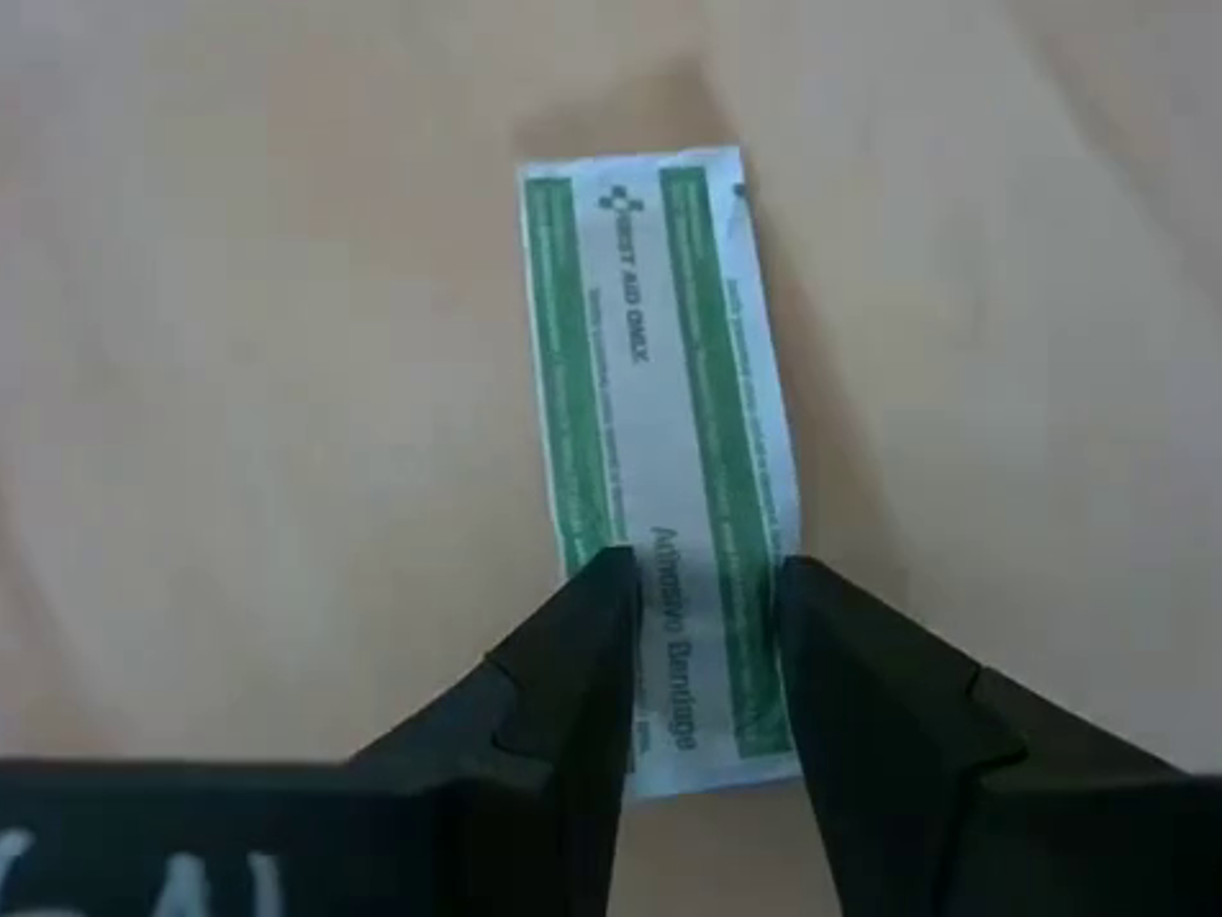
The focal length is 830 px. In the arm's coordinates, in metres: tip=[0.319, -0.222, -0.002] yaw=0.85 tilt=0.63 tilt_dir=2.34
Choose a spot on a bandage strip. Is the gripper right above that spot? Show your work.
Bandage strip: at (663, 455)
Going straight down, the gripper lands at: (716, 609)
Error right in the picture ≈ -0.006 m
Error up in the picture ≈ 0.021 m
Picture right, in the arm's axes = (cos(yaw), sin(yaw)) = (cos(0.85), sin(0.85)) = (0.660, 0.751)
Picture up, in the arm's axes = (-sin(yaw), cos(yaw)) = (-0.751, 0.660)
Move = error right · picture right + error up · picture up = -0.006 · (0.660, 0.751) + 0.021 · (-0.751, 0.660) = (-0.020, 0.009) m
New position = tip + move = (0.319, -0.222) + (-0.020, 0.009) = (0.299, -0.213) m
Length of the move = √((-0.020)² + 0.009²) = 0.022 m
Lined up (within 0.02 m)? 0.022 ≥ 0.02, so no
